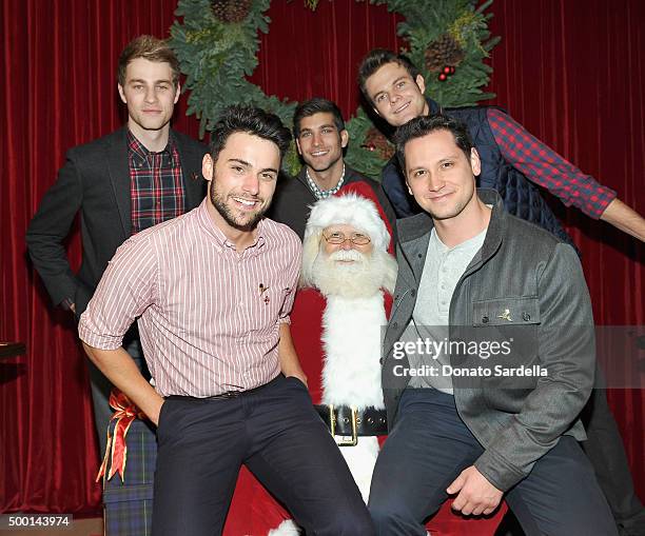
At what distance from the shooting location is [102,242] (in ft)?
9.59

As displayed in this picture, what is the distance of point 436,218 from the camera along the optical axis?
244cm

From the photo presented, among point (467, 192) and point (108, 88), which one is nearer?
point (467, 192)

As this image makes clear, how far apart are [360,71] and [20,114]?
1851 millimetres

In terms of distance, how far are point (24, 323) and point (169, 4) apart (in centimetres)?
193

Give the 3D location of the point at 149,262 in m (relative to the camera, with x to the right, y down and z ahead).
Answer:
(-0.57, -0.02, 2.25)

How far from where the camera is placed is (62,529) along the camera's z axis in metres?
3.64

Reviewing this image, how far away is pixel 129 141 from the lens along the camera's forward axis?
2.96m

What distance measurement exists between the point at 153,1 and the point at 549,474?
312 centimetres

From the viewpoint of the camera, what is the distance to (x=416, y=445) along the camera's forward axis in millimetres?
2293

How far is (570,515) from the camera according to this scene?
80.3 inches

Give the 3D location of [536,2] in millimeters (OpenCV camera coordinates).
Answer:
(1313, -1626, 4164)

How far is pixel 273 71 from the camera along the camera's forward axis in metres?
3.95

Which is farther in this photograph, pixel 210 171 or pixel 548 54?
pixel 548 54

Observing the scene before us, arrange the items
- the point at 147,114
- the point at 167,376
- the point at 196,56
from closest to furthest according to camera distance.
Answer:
the point at 167,376 → the point at 147,114 → the point at 196,56

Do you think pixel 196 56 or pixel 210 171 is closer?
pixel 210 171

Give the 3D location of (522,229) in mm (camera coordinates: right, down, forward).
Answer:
(688, -134, 2342)

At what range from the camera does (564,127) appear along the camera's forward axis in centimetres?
421

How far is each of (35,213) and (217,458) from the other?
5.89 ft

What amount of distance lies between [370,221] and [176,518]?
1465 mm

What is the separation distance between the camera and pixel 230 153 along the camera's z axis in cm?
237

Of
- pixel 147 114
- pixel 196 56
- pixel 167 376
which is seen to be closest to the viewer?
pixel 167 376

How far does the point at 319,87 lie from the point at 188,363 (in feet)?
7.27
